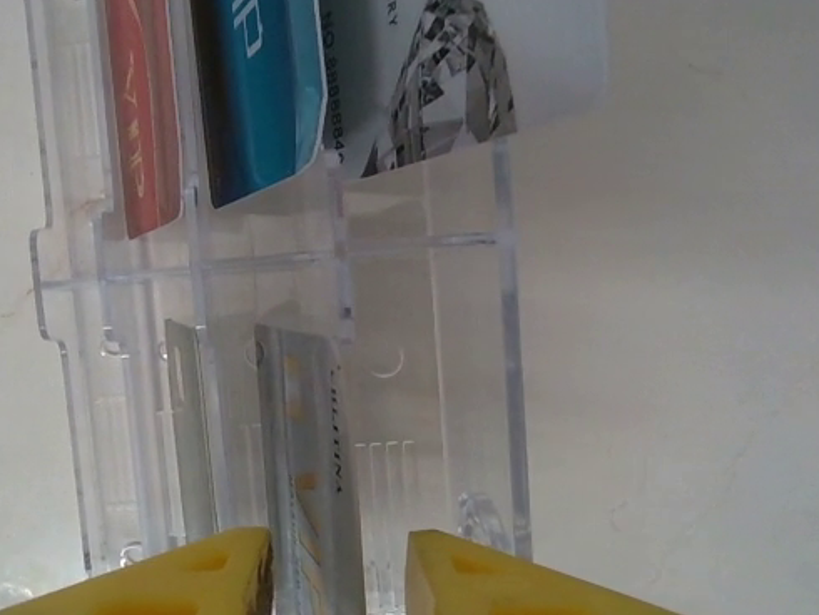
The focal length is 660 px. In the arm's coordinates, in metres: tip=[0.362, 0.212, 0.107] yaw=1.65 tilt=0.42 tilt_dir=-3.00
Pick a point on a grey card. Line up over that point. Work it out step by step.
Grey card: at (301, 458)
Spot straight below the gripper: (341, 539)
Error right in the image: about -0.007 m
Error up in the image: about 0.011 m
Image right, in the arm's axes = (cos(yaw), sin(yaw)) = (cos(1.65), sin(1.65)) = (-0.079, 0.997)
Image up, in the arm's axes = (-sin(yaw), cos(yaw)) = (-0.997, -0.079)
Move = error right * image right + error up * image up = -0.007 * (-0.079, 0.997) + 0.011 * (-0.997, -0.079) = (-0.010, -0.008) m
Goal = tip + move = (0.362, 0.212) + (-0.010, -0.008) = (0.352, 0.204) m
Distance to move = sqrt((-0.010)^2 + (-0.008)^2) = 0.013 m
Lined up before the move (within 0.02 m)? 0.013 < 0.02, so yes
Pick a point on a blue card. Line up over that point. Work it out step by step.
Blue card: at (259, 57)
Spot straight below the gripper: (341, 539)
Error right in the image: about -0.013 m
Error up in the image: about 0.074 m
Image right, in the arm's axes = (cos(yaw), sin(yaw)) = (cos(1.65), sin(1.65)) = (-0.079, 0.997)
Image up, in the arm's axes = (-sin(yaw), cos(yaw)) = (-0.997, -0.079)
Move = error right * image right + error up * image up = -0.013 * (-0.079, 0.997) + 0.074 * (-0.997, -0.079) = (-0.073, -0.019) m
Goal = tip + move = (0.362, 0.212) + (-0.073, -0.019) = (0.289, 0.193) m
Distance to move = sqrt((-0.073)^2 + (-0.019)^2) = 0.075 m
Lined up before the move (within 0.02 m)? 0.075 >= 0.02, so no
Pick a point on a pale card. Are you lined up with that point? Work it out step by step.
Pale card: at (485, 24)
Spot straight below the gripper: (341, 539)
Error right in the image: about 0.017 m
Error up in the image: about 0.071 m
Image right, in the arm's axes = (cos(yaw), sin(yaw)) = (cos(1.65), sin(1.65)) = (-0.079, 0.997)
Image up, in the arm's axes = (-sin(yaw), cos(yaw)) = (-0.997, -0.079)
Move = error right * image right + error up * image up = 0.017 * (-0.079, 0.997) + 0.071 * (-0.997, -0.079) = (-0.072, 0.011) m
Goal = tip + move = (0.362, 0.212) + (-0.072, 0.011) = (0.290, 0.223) m
Distance to move = sqrt((-0.072)^2 + 0.011^2) = 0.073 m
Lined up (within 0.02 m)? 0.073 >= 0.02, so no
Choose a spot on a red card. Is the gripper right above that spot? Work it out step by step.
Red card: at (142, 91)
Spot straight below the gripper: (341, 539)
Error right in the image: about -0.042 m
Error up in the image: about 0.079 m
Image right, in the arm's axes = (cos(yaw), sin(yaw)) = (cos(1.65), sin(1.65)) = (-0.079, 0.997)
Image up, in the arm's axes = (-sin(yaw), cos(yaw)) = (-0.997, -0.079)
Move = error right * image right + error up * image up = -0.042 * (-0.079, 0.997) + 0.079 * (-0.997, -0.079) = (-0.075, -0.048) m
Goal = tip + move = (0.362, 0.212) + (-0.075, -0.048) = (0.287, 0.164) m
Distance to move = sqrt((-0.075)^2 + (-0.048)^2) = 0.089 m
Lined up (within 0.02 m)? 0.089 >= 0.02, so no
